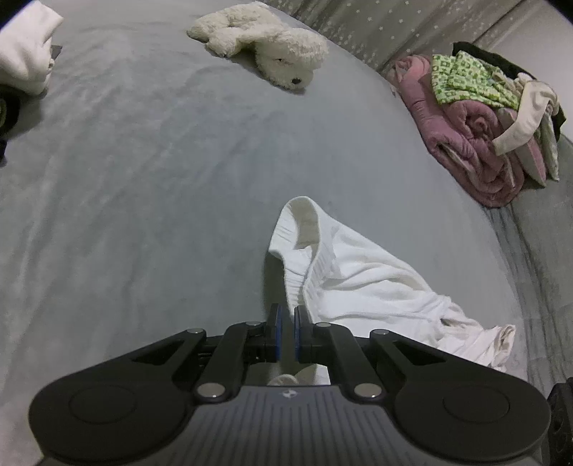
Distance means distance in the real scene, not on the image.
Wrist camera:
- Judging from the image, how far is the spot at pixel column 412, row 70 from the spot at pixel column 86, row 333?
- 206.5 centimeters
- The spot at pixel column 468, row 386 is how far from the camera?
- Its depth is about 5.2 centimeters.
- What depth would a depth sensor at the camera report for the grey bedsheet at column 143, row 179? Not visible? Then just say null.
- Around 19.4 centimeters.
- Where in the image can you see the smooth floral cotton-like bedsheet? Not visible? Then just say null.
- null
